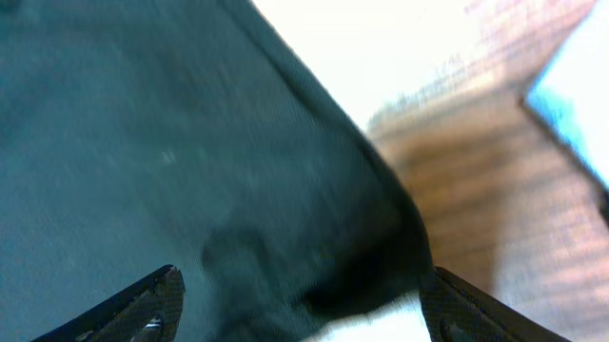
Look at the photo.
Seen from the camera, of point (166,92) and point (42,223) the further one is point (42,223).
